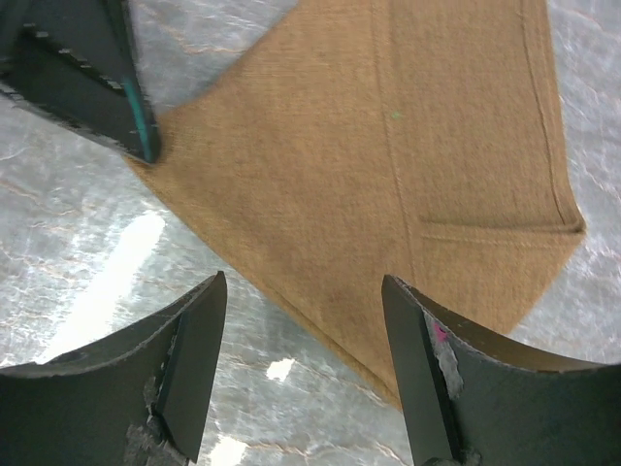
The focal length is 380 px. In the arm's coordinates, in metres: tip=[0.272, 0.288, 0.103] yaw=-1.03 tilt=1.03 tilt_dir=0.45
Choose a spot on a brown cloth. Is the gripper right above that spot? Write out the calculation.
Brown cloth: at (382, 138)
Going straight down, the gripper lands at: (283, 289)
Error right in the image ≈ 0.067 m
Error up in the image ≈ 0.101 m
Image right, in the arm's axes = (cos(yaw), sin(yaw)) = (cos(-1.03), sin(-1.03)) = (0.515, -0.857)
Image up, in the arm's axes = (-sin(yaw), cos(yaw)) = (0.857, 0.515)
Move = error right × image right + error up × image up = 0.067 × (0.515, -0.857) + 0.101 × (0.857, 0.515) = (0.121, -0.005) m
Goal = tip + move = (0.272, 0.288) + (0.121, -0.005) = (0.393, 0.283) m
Distance to move = √(0.121² + (-0.005)²) = 0.121 m
Lined up (within 0.02 m)? 0.121 ≥ 0.02, so no
